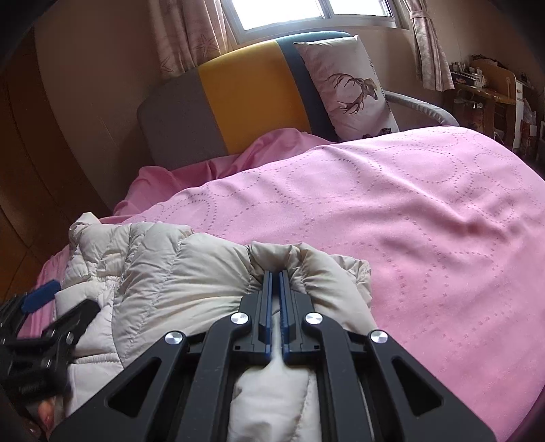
**Question:** How far is the pink coverlet seen at [425, 211] from me, looking through this camera? Reply in plain English.
**Answer:** From where the picture was taken, the pink coverlet seen at [425, 211] is about 18.9 cm away.

**Question:** Depth order question: does the spot at pixel [366, 77] come after the spot at pixel [402, 277] going away from the camera?
**Answer:** yep

**Question:** Is the spot at pixel [411, 220] in front of the spot at pixel [273, 254], as seen from the camera?
**Answer:** nope

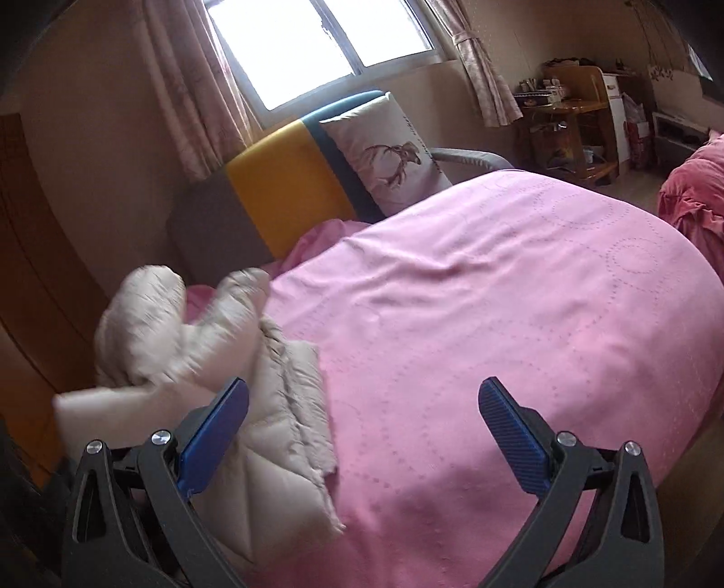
**Question:** How far is the spot at pixel [350, 87] from me, looking through this camera? Reply in plain English.
**Answer:** From where the picture was taken, the spot at pixel [350, 87] is about 112.1 cm away.

**Question:** Depth order question: does the spot at pixel [337, 463] come after the spot at pixel [442, 84] going away from the camera?
**Answer:** nope

**Question:** Is the spot at pixel [600, 312] in front of the spot at pixel [175, 204], as seen from the camera?
**Answer:** yep

